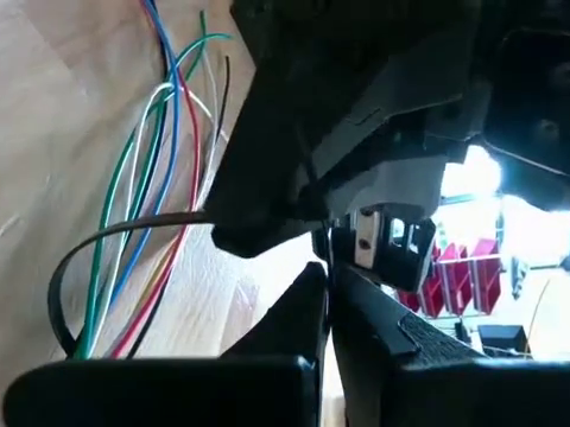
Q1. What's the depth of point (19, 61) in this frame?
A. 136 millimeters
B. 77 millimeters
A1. A

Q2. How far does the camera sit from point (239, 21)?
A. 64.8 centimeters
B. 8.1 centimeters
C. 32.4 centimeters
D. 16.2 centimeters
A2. C

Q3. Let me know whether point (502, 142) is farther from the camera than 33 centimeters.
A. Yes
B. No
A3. B

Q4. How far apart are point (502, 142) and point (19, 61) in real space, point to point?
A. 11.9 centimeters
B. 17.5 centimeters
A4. B

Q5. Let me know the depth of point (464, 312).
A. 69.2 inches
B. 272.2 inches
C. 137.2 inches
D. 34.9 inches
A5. C

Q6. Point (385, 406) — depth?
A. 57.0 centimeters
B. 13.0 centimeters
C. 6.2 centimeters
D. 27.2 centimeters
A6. C

